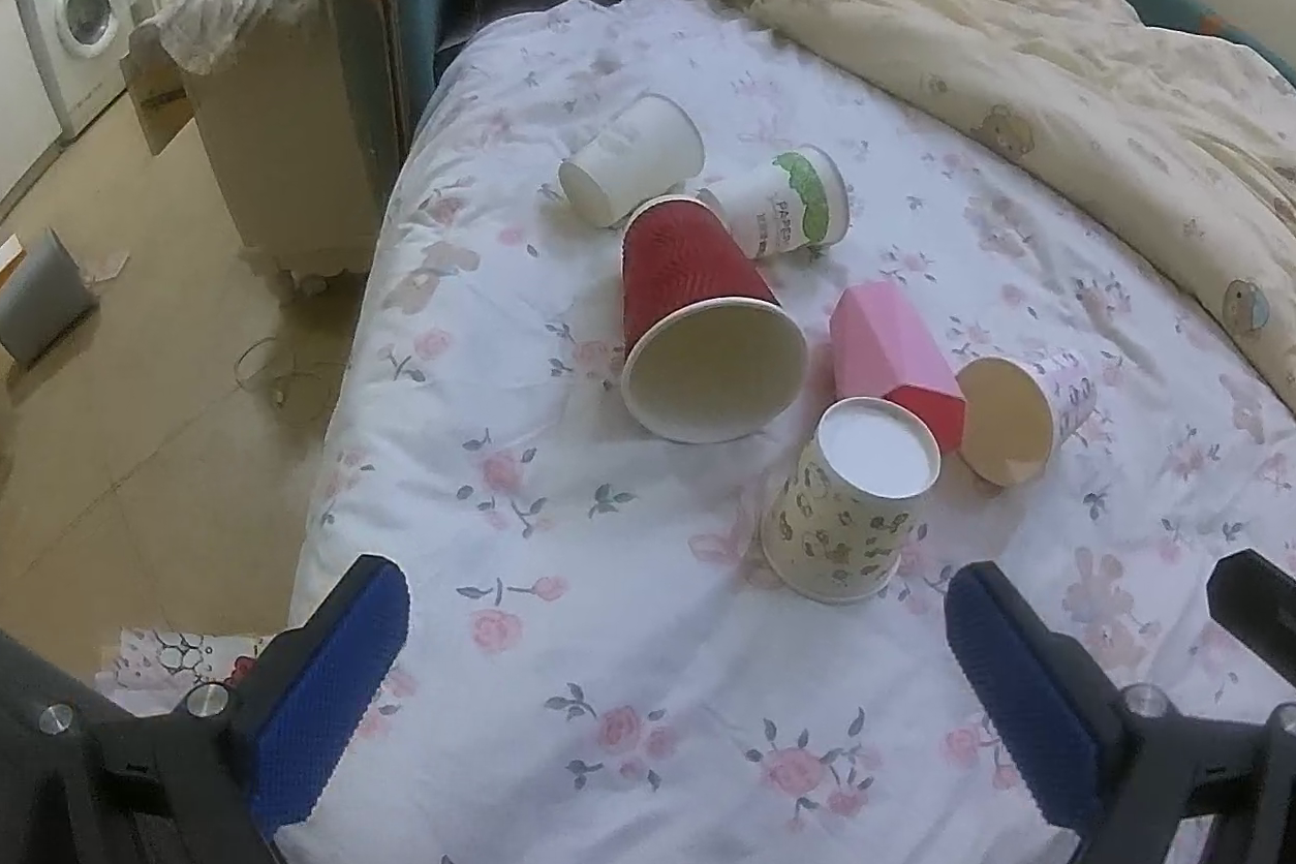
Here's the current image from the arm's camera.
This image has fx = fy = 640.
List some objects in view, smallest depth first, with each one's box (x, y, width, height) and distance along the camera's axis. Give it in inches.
patterned paper cup: [760, 398, 182, 206]; 9.6 in
patterned paper cup: [958, 351, 139, 136]; 11.4 in
red paper cup: [621, 197, 186, 246]; 11.4 in
red paper cup: [830, 280, 136, 175]; 12.0 in
white paper cup: [699, 146, 151, 113]; 15.1 in
white paper cup: [558, 94, 146, 134]; 15.6 in

